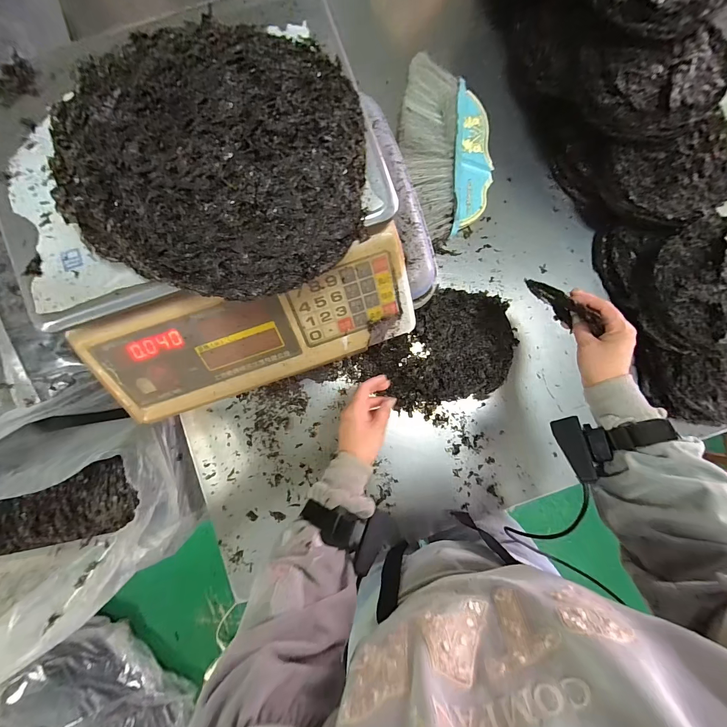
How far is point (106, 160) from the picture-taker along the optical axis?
231mm

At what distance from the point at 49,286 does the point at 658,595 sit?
22.18 inches

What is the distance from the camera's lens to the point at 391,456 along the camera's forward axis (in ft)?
1.77

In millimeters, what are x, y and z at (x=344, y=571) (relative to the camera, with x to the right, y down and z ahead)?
(-20, 217, 336)

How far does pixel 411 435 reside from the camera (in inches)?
21.41

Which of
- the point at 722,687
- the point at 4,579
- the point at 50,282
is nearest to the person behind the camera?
the point at 722,687

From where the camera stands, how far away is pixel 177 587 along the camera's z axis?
1159 mm

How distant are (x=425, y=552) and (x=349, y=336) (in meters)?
0.32

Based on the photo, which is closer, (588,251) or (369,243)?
(369,243)

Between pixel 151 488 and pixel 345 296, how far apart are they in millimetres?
340

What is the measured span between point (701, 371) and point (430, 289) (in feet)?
1.50

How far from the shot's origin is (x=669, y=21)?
1.346ft

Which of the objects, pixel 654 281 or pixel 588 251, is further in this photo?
pixel 588 251

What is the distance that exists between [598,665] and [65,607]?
50.9cm

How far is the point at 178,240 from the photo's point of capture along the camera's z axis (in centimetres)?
23.5

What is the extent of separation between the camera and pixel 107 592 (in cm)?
40.1

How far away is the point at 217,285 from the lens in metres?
0.23

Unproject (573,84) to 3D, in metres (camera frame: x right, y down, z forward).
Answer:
(0.319, -0.425, 0.491)

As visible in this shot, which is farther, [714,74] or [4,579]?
[4,579]

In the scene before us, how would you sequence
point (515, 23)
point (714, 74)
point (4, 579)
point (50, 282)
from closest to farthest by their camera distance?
1. point (50, 282)
2. point (714, 74)
3. point (4, 579)
4. point (515, 23)

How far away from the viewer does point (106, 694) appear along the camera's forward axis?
37.33 inches

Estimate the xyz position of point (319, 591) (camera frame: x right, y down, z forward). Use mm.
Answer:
(-41, 211, 298)

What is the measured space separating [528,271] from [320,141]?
455 mm
